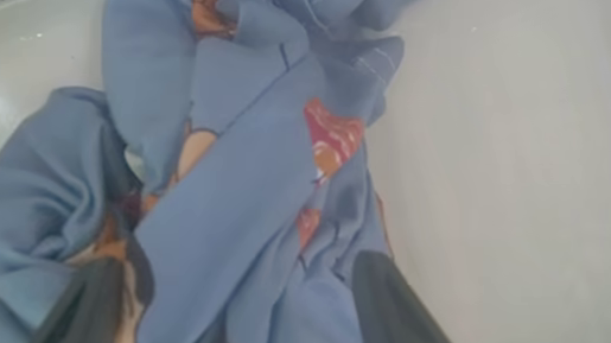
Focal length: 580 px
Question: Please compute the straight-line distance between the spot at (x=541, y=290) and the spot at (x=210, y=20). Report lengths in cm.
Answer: 13.9 cm

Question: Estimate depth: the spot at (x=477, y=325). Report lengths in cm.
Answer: 19.5 cm

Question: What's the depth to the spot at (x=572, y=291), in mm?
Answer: 202 mm

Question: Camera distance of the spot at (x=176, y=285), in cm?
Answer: 10.5 cm

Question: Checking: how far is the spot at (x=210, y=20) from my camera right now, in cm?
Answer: 14.0 cm

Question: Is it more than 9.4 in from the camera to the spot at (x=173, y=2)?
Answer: no

